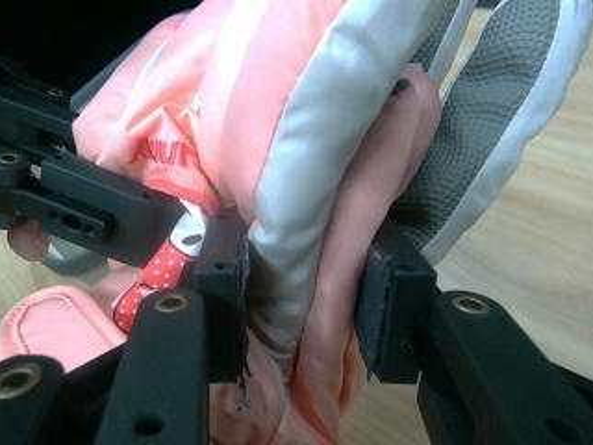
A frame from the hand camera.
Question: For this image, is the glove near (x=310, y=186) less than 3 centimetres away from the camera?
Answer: no

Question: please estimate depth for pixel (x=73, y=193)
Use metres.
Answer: 0.101

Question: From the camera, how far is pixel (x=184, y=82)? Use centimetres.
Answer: 10.9

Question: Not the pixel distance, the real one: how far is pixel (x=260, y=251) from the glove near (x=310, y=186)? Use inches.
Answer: 0.7

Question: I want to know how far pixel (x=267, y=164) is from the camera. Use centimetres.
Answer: 7.6

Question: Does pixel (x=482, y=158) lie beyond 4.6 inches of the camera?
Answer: no

